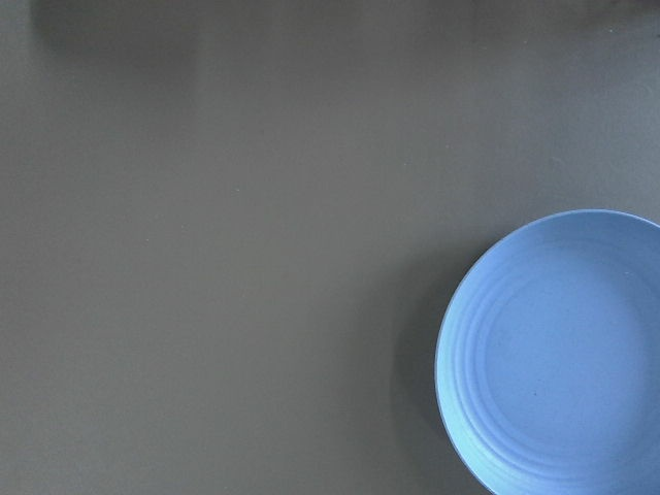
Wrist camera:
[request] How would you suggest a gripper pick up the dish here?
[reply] Pinch it by its raised rim, with one finger inside and one outside, and lift it slowly while keeping it level.
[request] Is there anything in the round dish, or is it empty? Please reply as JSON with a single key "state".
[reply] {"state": "empty"}
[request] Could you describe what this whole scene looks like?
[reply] A round blue dish sits at the lower right on a plain dark grey surface, partly cut off by the edge of the photo. The rest of the surface is mostly bare, with soft shadows beside the dish and along the top.
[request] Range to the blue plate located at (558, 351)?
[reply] 36.4 cm.
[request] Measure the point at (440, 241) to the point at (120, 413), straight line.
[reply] 26.8 cm.
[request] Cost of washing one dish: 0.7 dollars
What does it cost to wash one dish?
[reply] 0.7 dollars
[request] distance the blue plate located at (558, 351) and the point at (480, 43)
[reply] 24.0 cm.
